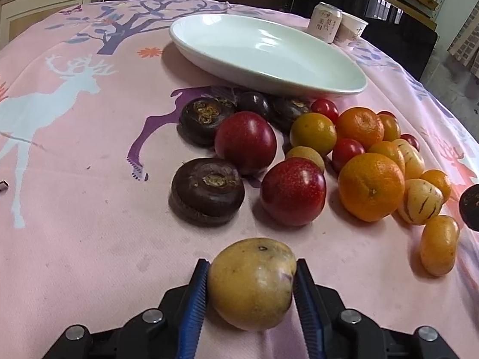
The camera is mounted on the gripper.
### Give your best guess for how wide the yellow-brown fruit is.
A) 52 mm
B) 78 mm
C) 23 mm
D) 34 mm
D

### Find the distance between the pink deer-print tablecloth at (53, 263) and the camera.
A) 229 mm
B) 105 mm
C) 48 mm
B

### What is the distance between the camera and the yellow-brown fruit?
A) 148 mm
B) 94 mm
B

